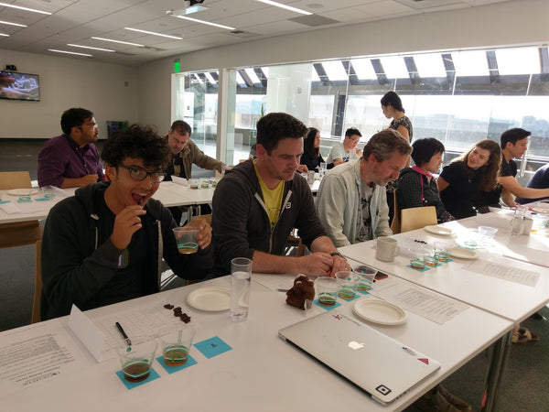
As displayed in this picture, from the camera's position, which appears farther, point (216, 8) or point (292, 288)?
point (216, 8)

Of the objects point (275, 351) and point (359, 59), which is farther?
point (359, 59)

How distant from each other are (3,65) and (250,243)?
15.5m

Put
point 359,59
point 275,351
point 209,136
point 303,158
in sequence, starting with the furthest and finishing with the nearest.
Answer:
1. point 209,136
2. point 359,59
3. point 303,158
4. point 275,351

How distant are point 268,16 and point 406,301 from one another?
6.15 metres

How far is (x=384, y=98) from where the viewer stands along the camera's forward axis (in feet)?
16.4

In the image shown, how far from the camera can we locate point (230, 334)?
46.9 inches

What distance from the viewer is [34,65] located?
44.8 feet

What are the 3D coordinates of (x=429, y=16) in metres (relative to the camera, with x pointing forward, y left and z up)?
(5.52, -2.32, 2.84)

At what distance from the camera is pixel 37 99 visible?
45.4ft

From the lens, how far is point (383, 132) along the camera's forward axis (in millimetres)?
2311

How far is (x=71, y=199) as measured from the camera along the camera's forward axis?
1.43 meters

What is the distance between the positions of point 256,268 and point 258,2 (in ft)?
17.1

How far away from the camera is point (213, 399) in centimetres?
91

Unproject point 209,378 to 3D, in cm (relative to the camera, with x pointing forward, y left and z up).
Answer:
(98, 17, -46)

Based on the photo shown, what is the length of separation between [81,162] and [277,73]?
591cm

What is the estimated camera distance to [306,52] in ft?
24.2

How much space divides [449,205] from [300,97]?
525 centimetres

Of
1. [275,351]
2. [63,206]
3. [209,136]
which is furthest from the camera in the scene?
[209,136]

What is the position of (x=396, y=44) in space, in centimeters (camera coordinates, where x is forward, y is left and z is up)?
(595, -197, 261)

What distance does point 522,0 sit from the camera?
468 cm

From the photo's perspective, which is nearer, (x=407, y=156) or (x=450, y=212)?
(x=407, y=156)

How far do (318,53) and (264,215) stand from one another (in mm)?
6038
